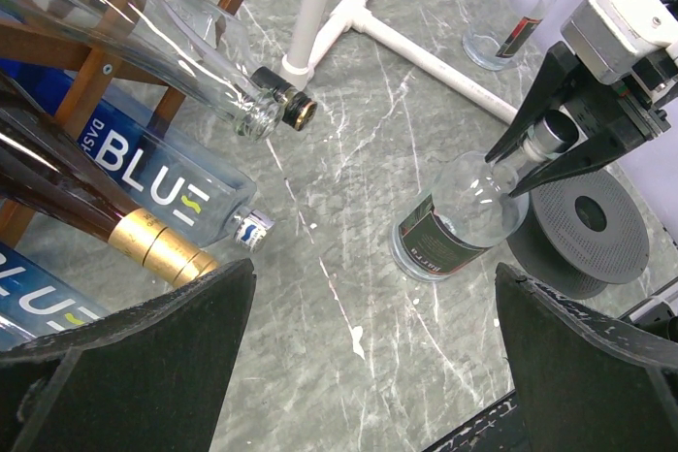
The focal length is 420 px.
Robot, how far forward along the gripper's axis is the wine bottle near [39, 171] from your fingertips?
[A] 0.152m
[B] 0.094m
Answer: B
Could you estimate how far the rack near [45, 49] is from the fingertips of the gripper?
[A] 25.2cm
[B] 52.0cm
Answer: A
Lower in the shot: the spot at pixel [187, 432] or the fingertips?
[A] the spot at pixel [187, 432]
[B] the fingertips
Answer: A
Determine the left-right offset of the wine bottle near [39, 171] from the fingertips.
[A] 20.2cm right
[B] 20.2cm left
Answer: B
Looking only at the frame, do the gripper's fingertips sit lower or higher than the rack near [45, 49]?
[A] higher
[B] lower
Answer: B
